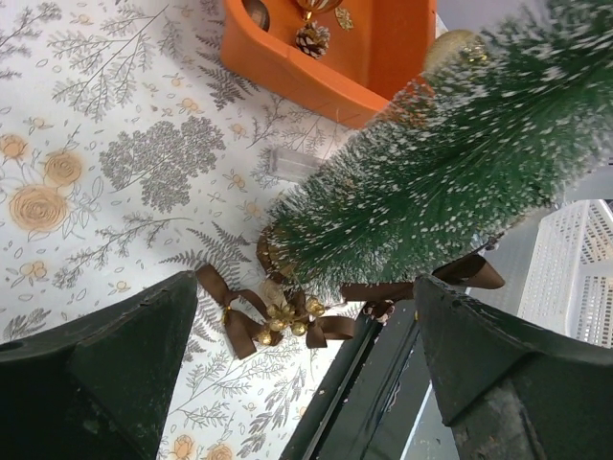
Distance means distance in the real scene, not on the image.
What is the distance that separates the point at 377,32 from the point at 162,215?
1.416ft

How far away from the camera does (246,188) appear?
425mm

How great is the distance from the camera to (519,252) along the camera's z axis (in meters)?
0.732

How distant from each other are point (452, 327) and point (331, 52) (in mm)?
503

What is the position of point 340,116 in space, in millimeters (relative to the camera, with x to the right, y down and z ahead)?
(43, -153, 486)

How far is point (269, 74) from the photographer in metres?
0.415

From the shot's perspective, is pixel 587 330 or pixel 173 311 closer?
pixel 173 311

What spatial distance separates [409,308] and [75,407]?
509 mm

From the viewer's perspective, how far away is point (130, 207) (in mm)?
353

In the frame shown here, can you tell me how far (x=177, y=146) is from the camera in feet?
1.273

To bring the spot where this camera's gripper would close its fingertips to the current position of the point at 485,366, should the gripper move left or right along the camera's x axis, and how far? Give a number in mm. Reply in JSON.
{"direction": "right", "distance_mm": 45}

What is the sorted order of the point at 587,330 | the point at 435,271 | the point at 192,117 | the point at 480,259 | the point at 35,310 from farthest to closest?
the point at 587,330 > the point at 192,117 > the point at 35,310 > the point at 435,271 > the point at 480,259

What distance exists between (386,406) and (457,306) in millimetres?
432

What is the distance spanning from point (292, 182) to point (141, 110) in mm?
184

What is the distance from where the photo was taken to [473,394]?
96 mm

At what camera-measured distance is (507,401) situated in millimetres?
80

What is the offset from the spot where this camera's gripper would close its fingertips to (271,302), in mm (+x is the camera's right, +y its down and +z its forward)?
(-39, 58, 270)

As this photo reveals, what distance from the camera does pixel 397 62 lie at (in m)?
0.520

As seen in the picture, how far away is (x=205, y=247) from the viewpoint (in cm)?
38.7

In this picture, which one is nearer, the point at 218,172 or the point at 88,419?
the point at 88,419

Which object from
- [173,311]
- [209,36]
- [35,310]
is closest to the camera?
[173,311]

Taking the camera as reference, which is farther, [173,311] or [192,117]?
[192,117]

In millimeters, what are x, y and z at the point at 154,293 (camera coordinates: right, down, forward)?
(-47, 19, 115)

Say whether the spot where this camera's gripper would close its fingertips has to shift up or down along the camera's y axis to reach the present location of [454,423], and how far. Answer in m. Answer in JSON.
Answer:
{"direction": "down", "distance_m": 0.036}

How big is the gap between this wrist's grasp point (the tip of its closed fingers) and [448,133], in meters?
0.088

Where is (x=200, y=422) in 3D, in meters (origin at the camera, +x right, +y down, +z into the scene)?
(-0.103, 0.181, 0.356)

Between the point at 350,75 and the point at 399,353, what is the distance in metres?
0.401
